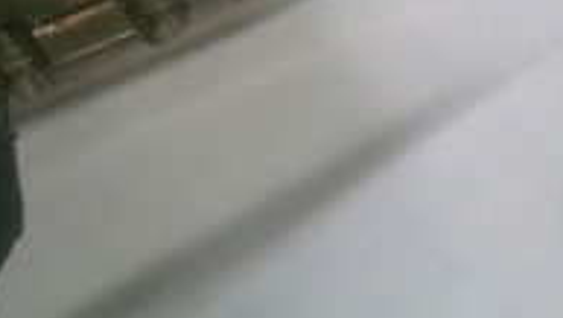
Prompt: What's the range from the camera to point (4, 194)?
Response: About 84 millimetres.

Prompt: In three-dimensional space, how far apart are point (156, 205) and point (398, 147)?
Response: About 75 millimetres.

Prompt: Which object, point (39, 252) or point (220, 106), has more distance to the camera?
Response: Point (220, 106).

Prompt: What's the z-distance of point (156, 205) from the camera?
Response: About 176 millimetres.

